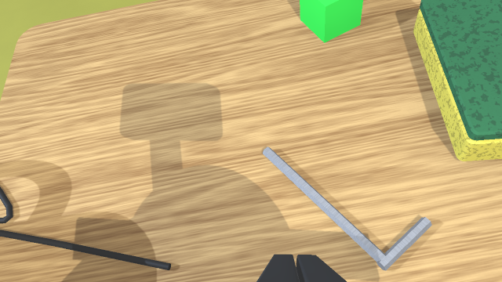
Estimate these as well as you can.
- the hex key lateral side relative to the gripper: right
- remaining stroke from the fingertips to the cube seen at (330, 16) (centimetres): 15.3
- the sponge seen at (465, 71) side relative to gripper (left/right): right
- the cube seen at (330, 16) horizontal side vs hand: right
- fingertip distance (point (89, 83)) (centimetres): 20.2
